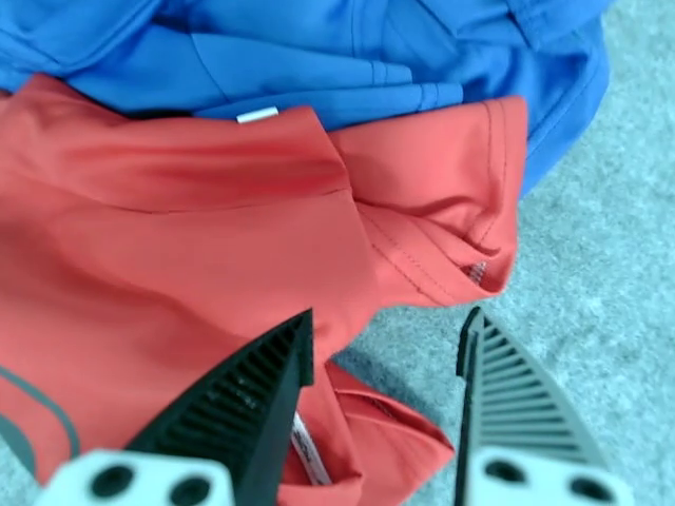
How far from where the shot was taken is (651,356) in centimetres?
20.0

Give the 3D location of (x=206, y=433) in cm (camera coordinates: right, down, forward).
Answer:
(-2.4, 3.3, 8.7)

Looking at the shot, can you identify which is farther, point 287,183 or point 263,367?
point 287,183

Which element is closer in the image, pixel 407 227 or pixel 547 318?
pixel 407 227

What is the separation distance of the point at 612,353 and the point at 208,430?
0.179 m

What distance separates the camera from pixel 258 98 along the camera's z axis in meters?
0.172

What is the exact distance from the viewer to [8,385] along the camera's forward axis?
0.489 ft

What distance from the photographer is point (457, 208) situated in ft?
0.603

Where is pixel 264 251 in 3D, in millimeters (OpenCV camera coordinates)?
(-23, -1, 152)

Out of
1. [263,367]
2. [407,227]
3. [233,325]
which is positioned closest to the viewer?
[263,367]

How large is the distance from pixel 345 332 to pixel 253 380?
0.174 ft

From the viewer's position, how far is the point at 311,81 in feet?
0.570

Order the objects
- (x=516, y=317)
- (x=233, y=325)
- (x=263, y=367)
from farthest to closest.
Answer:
1. (x=516, y=317)
2. (x=233, y=325)
3. (x=263, y=367)

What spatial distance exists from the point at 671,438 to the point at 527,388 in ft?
0.493

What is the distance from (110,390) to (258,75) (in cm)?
11.7

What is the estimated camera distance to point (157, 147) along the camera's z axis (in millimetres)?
162

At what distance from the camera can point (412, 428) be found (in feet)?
0.592

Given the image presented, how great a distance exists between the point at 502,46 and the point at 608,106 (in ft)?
0.186

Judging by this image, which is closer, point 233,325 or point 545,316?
point 233,325

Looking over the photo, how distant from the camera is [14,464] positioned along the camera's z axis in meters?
0.185

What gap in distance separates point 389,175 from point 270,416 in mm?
111

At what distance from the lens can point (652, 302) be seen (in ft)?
0.669

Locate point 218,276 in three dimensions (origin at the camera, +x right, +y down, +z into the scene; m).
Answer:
(-0.038, 0.007, 0.153)
